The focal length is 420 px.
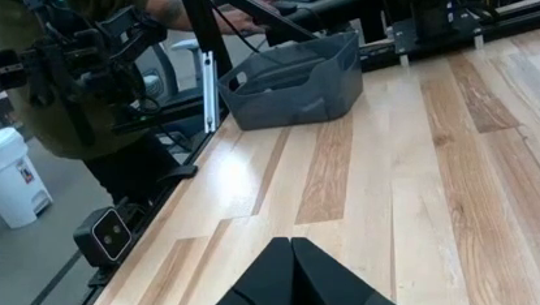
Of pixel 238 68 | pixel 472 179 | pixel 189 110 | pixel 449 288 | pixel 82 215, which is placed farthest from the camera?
pixel 82 215

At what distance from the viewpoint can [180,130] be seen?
35.62 inches

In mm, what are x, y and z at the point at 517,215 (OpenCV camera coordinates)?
(186, 48, 322)

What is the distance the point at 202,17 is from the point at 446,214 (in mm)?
559

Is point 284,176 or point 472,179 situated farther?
point 284,176

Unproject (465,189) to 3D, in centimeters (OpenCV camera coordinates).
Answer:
(16.8, 3.3, 36.9)

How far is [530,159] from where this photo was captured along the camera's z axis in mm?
378

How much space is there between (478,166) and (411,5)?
1.256 feet

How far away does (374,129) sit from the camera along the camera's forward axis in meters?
0.529

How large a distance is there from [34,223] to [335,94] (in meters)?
2.813

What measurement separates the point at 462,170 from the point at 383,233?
107 millimetres

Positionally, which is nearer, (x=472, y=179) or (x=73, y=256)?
(x=472, y=179)

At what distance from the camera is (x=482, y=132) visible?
445 mm

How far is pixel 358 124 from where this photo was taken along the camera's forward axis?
21.99 inches

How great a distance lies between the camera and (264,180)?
0.499 metres

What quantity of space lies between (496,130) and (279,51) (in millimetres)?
382

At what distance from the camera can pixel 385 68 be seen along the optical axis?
2.354 feet

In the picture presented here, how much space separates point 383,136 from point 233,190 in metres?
0.188

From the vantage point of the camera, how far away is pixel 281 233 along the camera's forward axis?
1.293ft

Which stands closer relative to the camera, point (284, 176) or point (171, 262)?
point (171, 262)

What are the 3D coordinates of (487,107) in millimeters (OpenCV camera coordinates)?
(243, -49, 488)

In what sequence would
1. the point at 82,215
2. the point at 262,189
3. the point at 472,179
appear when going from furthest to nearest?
the point at 82,215, the point at 262,189, the point at 472,179

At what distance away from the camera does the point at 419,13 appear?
2.249 feet
